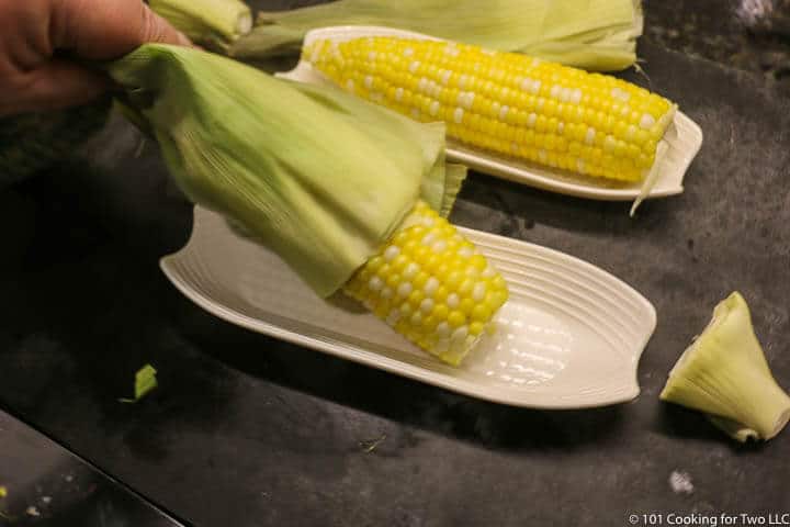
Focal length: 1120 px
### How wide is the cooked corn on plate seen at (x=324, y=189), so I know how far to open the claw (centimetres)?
7.9 centimeters.

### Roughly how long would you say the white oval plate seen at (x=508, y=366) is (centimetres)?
22.6 centimeters.

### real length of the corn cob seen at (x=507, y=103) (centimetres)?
18.0 centimeters.

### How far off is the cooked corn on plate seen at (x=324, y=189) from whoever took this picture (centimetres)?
49.7 centimeters.

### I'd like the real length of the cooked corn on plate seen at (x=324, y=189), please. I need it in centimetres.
19.9 centimeters.

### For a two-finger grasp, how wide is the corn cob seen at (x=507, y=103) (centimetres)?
4.8 centimeters.

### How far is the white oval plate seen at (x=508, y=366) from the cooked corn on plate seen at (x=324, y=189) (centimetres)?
12.0 centimeters.

